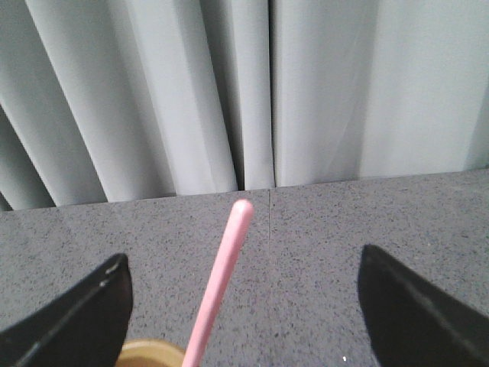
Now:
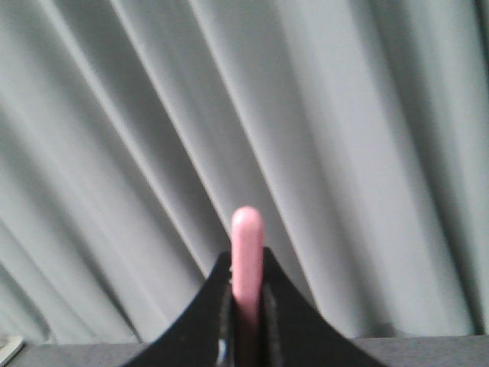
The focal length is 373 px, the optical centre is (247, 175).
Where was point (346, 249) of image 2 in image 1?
[125, 109]
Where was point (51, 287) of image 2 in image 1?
out of view
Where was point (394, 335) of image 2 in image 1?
[170, 196]
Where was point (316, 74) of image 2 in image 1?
out of view
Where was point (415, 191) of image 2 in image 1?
[183, 41]
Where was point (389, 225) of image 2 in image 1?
[161, 80]
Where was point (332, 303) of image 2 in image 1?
[109, 165]
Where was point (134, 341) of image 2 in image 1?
out of view
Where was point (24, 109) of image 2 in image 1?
out of view
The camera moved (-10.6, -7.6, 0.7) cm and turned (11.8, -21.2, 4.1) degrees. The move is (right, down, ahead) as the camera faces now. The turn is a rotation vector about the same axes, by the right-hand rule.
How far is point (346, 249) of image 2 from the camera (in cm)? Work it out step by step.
Same point in image 1: (125, 109)
Lens distortion: small
Corrected for the turn = (125, 109) rotated by (-11.8, 21.2, -4.1) degrees = (267, 192)
Disparity in x = 267 − 346 = -79 px
Pixels from centre = 267 − 247 = 20 px
Depth = (focal length × move right − pixels from centre × move ahead) / disparity = (373 × (-10.6) − 20 × 0.7) / (-79) = (-3953.8 − 14) / (-79) = -3967.8 / (-79) = 50.2 cm
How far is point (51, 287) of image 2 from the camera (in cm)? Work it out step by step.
Same point in image 1: out of view, so can't triangulate
Depth by eye ≈ 73.0 cm
